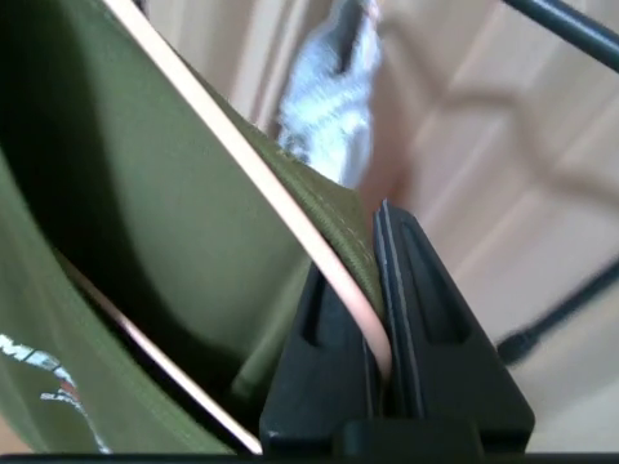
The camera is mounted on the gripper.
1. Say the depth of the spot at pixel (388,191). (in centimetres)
71.8 cm
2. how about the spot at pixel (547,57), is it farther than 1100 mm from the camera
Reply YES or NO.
NO
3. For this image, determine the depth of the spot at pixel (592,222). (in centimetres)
55.0 cm
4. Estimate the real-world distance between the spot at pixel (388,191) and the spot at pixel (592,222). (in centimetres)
30.8 cm
